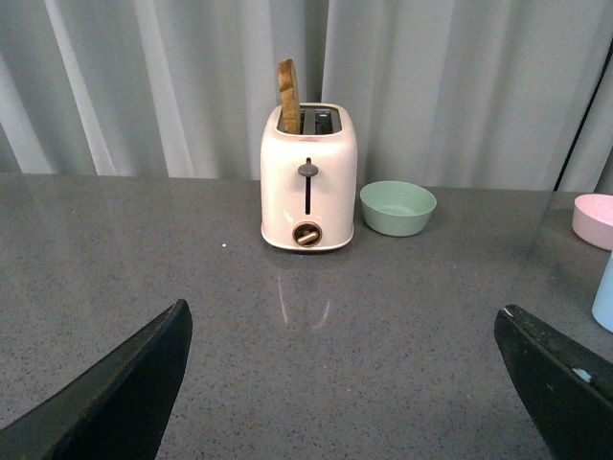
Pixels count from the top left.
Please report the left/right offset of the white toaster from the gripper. Best guess: 4 millimetres to the left.
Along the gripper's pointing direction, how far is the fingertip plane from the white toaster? Roughly 349 millimetres.
